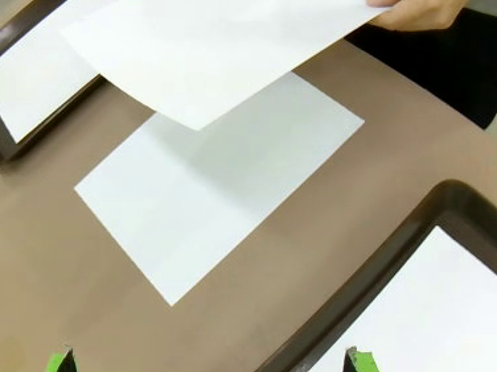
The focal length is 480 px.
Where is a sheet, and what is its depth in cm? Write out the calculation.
Location: (181, 191)
Endpoints: (122, 247), (301, 80)
Apparent size = sqrt((301 - 122)^2 + (247 - 80)^2) = 245 px
True size: about 29.2 cm
Distance = focal length * true size / apparent size = 480 * 29.2 / 245 = 57.2 cm
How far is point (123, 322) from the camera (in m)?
0.499
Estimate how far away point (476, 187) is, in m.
0.447
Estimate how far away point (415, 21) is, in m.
0.400
